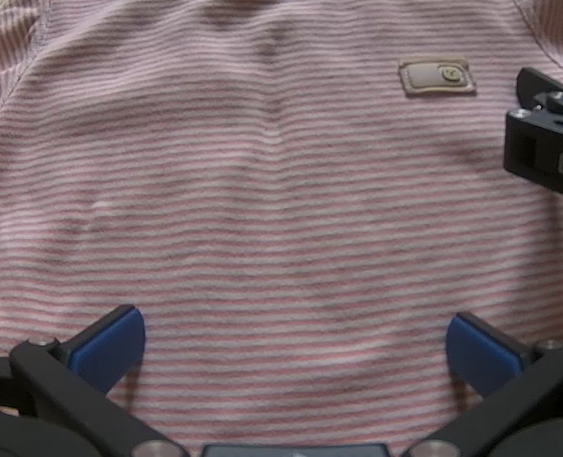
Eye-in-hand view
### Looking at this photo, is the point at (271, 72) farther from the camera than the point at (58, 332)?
Yep.

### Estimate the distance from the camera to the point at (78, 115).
Roughly 18.8 centimetres.

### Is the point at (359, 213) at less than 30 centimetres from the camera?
Yep.

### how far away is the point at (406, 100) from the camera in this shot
Roughly 18.4 centimetres.

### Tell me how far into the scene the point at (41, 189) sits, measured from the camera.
Roughly 17.7 centimetres.

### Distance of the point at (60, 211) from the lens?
Roughly 17.2 centimetres.

